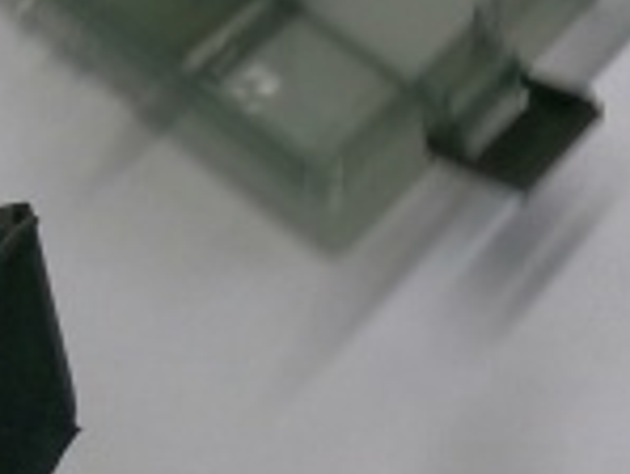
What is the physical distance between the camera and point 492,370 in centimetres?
18.6

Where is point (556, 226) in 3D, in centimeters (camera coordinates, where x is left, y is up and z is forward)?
(-5.4, 0.2, 20.0)

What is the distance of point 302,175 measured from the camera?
0.169 m

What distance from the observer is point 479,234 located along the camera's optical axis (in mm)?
201

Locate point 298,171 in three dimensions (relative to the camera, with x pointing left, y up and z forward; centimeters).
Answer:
(0.2, 1.1, 16.9)

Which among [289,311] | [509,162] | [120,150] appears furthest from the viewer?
[120,150]

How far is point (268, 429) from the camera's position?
18.5 cm

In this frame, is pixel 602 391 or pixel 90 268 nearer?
pixel 602 391

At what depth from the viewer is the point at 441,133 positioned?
0.181 metres

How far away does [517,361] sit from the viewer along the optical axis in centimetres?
18.6

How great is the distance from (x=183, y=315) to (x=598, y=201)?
0.094 metres

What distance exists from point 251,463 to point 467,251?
64 millimetres

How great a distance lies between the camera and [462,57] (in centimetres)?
17.8

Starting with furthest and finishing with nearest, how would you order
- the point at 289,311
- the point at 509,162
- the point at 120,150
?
the point at 120,150
the point at 289,311
the point at 509,162

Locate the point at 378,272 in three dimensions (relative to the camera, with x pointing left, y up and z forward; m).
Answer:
(-0.014, -0.008, 0.199)

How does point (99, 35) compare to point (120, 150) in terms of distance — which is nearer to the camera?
point (99, 35)

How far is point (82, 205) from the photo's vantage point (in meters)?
0.214

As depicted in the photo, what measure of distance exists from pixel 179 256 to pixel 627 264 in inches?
3.83

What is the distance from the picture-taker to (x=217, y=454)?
18.3 centimetres

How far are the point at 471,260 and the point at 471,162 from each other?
29mm

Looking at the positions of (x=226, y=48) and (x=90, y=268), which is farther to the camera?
(x=226, y=48)

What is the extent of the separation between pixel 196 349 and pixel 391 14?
8.3cm

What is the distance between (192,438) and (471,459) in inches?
2.19
